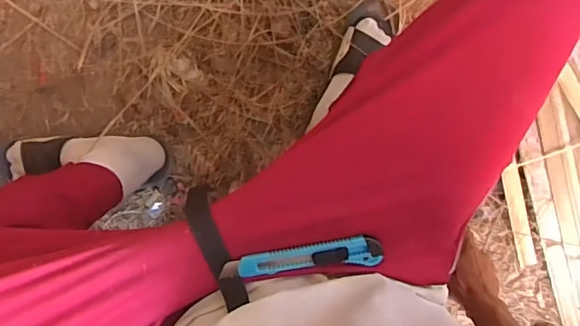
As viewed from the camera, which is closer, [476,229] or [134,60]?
[134,60]

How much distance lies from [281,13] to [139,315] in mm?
509

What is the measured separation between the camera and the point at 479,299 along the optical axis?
71.1 cm

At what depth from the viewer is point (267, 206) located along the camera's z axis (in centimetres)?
50.0

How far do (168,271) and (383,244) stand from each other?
21.3 centimetres

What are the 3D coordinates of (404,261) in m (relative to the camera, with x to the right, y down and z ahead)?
(0.117, 0.100, 0.528)

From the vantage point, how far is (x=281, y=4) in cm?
81.0

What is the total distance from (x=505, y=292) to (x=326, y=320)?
0.579m

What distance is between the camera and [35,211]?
0.628 metres

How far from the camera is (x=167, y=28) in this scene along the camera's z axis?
811 mm

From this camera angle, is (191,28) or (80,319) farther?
(191,28)

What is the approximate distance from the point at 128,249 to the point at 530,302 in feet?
2.397

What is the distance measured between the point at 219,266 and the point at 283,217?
0.080m

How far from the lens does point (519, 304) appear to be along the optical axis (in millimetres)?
911

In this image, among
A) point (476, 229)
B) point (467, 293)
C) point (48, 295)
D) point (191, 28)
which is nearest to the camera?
point (48, 295)

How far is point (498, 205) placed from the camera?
35.00 inches

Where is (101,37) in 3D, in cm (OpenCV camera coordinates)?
(-29.6, -19.7, 81.1)

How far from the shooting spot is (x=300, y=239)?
1.662ft

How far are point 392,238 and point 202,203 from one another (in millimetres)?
191

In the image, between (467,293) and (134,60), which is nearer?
(467,293)

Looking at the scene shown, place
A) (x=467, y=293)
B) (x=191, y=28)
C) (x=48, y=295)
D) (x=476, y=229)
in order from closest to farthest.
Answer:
(x=48, y=295)
(x=467, y=293)
(x=191, y=28)
(x=476, y=229)

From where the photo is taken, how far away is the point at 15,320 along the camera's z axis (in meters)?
0.480

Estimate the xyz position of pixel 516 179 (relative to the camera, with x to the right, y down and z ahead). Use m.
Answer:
(0.381, 0.028, 0.868)
